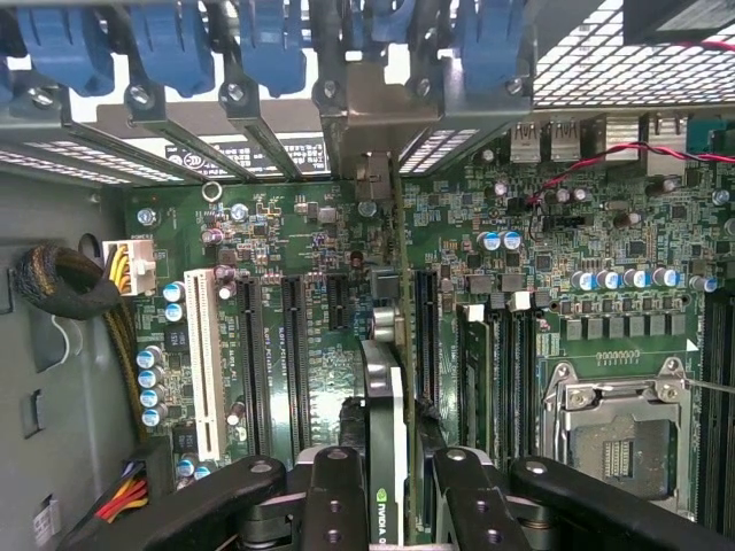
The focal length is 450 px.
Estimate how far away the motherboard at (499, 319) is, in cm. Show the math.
Actual size ~ 26.5 cm
Edges: (158, 286), (702, 340)
Apparent size = sqrt((702 - 158)**2 + (340 - 286)**2) = 547 px
Distance = focal length * actual size / apparent size = 450 * 26.5 / 547 = 21.8 cm
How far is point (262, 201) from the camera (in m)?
0.206
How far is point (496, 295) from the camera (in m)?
0.198
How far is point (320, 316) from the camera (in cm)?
21.2
